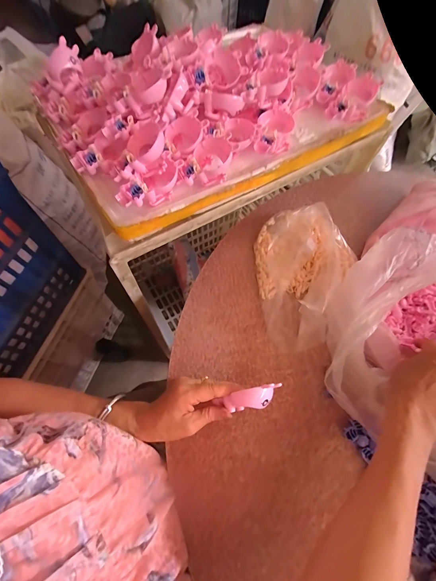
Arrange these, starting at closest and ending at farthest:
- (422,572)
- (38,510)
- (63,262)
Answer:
(38,510), (422,572), (63,262)

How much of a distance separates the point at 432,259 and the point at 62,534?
48.7 centimetres

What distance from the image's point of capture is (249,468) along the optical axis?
0.36 metres

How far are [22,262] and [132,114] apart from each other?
42.8 cm

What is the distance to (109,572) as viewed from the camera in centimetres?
19.4

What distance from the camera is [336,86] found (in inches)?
19.17

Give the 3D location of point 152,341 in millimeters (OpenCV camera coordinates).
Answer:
(-308, 237, 1204)

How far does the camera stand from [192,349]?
1.376ft

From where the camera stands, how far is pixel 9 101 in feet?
3.49

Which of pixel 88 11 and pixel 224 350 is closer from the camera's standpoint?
pixel 224 350

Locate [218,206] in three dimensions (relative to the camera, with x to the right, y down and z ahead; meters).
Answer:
(0.000, -0.135, 0.411)

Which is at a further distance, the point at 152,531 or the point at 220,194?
the point at 220,194

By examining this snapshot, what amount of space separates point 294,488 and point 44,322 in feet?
2.37

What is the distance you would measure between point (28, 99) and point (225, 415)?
1.47m

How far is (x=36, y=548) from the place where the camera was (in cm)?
16.6

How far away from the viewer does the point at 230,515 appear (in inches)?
13.32

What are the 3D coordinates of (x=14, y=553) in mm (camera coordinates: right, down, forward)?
(-121, 157, 154)

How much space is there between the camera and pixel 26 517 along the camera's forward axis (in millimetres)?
172

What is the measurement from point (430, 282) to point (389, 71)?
1.24m

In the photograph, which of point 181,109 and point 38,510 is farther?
point 181,109

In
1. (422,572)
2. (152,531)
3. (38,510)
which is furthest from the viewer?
(422,572)

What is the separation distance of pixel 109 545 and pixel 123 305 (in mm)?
1110

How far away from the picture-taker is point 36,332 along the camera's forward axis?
2.338 feet
